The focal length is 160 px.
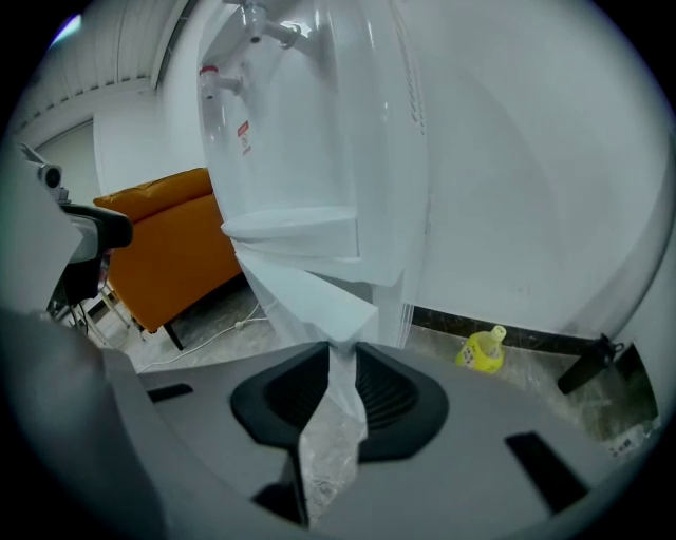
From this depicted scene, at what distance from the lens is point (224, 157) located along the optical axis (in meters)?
0.19

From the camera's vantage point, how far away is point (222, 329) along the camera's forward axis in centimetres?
57.9

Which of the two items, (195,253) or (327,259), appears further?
(195,253)

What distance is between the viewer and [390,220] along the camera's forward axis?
99mm

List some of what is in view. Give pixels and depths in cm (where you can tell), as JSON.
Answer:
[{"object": "yellow bottle", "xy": [482, 351], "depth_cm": 25.8}, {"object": "white water dispenser", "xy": [317, 127]}, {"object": "orange sofa", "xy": [169, 243]}]

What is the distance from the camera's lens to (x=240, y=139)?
0.16 meters

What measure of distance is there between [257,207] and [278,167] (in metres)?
0.08

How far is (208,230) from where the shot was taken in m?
0.55

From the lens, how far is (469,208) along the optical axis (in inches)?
10.86

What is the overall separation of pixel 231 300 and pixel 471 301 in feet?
3.42

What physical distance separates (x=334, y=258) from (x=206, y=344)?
29.61 inches

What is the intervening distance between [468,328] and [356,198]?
536 mm

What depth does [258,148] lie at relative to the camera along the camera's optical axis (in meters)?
0.16

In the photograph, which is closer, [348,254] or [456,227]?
[348,254]

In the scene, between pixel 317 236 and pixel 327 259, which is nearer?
pixel 317 236

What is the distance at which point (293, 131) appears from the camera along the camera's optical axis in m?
0.12

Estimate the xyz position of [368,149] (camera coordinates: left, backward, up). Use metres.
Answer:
(-0.015, -0.081, 0.069)

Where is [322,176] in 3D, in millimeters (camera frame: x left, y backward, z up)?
(19, -135, 83)
